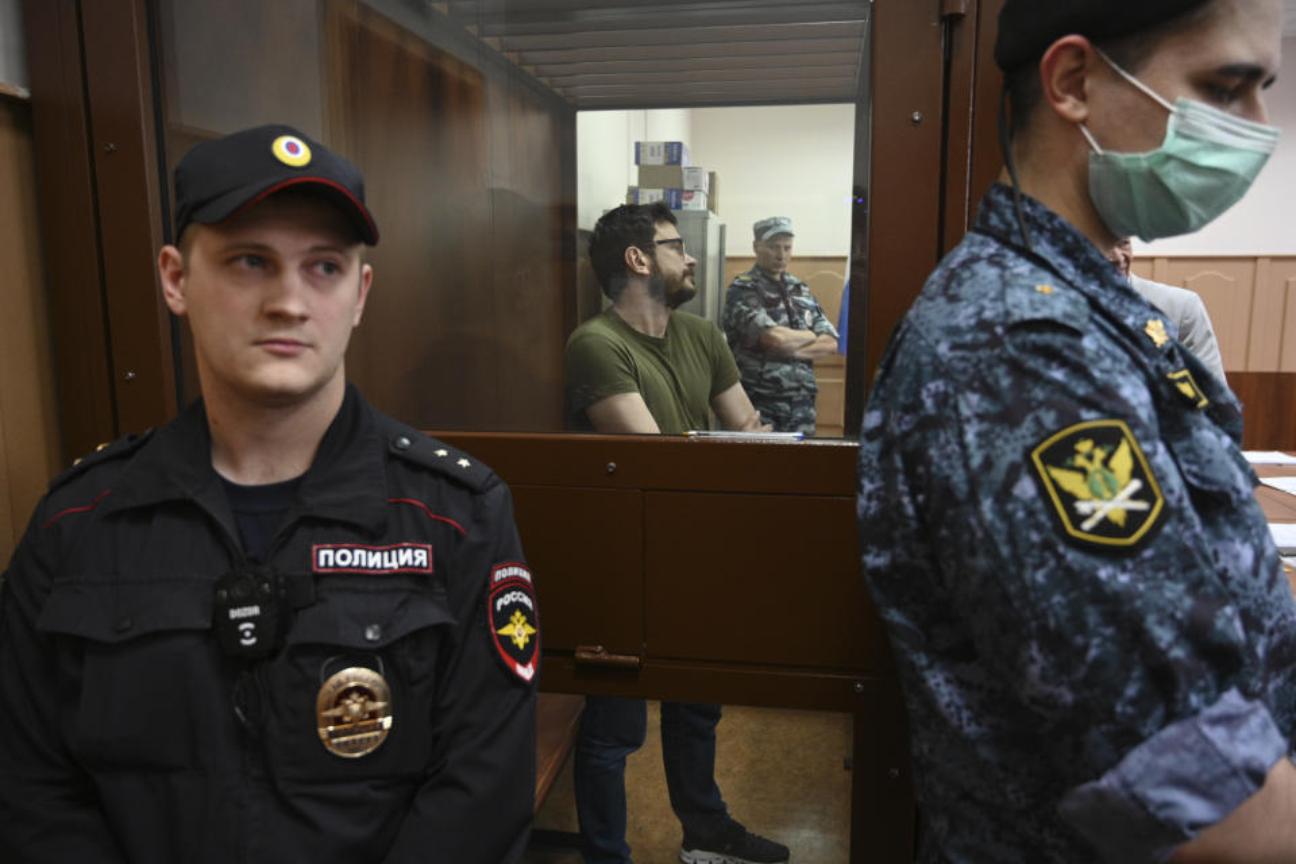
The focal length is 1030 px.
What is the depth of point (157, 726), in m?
0.885
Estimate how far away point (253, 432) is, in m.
0.945
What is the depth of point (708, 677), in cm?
129.5
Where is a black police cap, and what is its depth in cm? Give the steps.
Location: (262, 177)
Edge pixels: (176, 174), (362, 180)
Span in the image = √((362 − 176)² + (180 − 174)²) = 186 px
Actual span ≈ 16.4 cm
Depth = focal length × actual span / span in the image = 1030 × 16.4 / 186 = 90.8 cm
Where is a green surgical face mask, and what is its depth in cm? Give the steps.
Location: (1177, 169)
Edge pixels: (1094, 204), (1276, 128)
Span in the image = √((1276 − 1094)² + (204 − 128)²) = 197 px
Actual span ≈ 16.3 cm
Depth = focal length × actual span / span in the image = 1030 × 16.3 / 197 = 85.2 cm
